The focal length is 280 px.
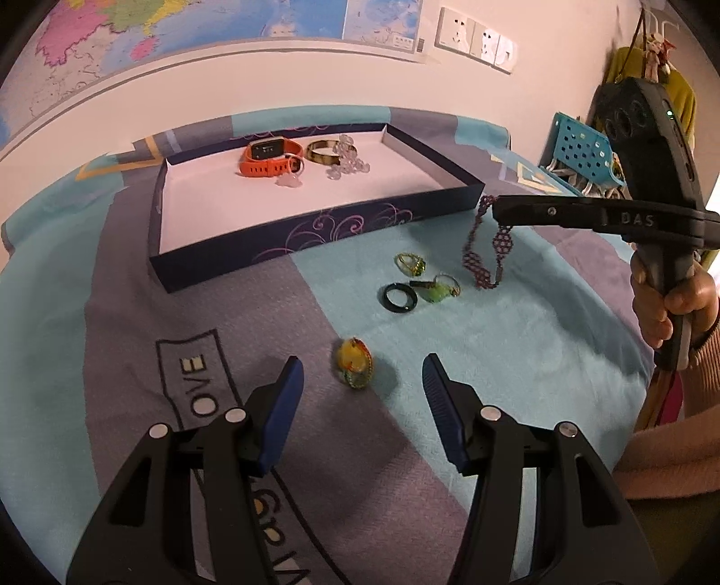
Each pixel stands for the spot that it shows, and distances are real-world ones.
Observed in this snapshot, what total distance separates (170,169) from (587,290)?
461 mm

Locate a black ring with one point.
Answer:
[400,296]

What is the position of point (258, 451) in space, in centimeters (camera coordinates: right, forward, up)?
(-2.8, 6.3, -4.4)

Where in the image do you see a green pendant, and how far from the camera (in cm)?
(438, 290), 17.7 cm

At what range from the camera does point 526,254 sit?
0.233m

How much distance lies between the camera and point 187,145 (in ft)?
0.891

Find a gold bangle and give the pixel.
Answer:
(323,151)

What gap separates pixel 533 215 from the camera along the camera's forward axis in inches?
5.58

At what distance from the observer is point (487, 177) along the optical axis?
34.4 centimetres

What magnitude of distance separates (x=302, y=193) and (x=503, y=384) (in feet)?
0.732

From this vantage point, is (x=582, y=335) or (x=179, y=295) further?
(x=582, y=335)

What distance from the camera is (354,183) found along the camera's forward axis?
26.4 cm

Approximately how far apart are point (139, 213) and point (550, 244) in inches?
17.02

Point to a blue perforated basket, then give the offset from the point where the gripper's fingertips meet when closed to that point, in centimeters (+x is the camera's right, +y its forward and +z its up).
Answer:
(580, 150), offset (69.2, 45.4, 47.9)

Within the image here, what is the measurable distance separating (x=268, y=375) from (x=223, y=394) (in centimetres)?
2.6

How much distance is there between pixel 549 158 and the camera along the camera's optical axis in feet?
2.342

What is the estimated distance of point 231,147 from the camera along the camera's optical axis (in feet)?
0.853

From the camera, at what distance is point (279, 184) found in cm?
24.4

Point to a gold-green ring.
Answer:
(411,263)

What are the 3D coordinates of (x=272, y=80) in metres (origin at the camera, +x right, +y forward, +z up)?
(-0.123, 0.284, 0.289)

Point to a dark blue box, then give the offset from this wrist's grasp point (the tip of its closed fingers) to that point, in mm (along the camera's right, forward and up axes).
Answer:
(314, 229), offset (-32, 53, 76)

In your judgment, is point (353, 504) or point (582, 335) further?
point (582, 335)

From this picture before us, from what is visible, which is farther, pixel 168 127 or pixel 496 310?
pixel 168 127
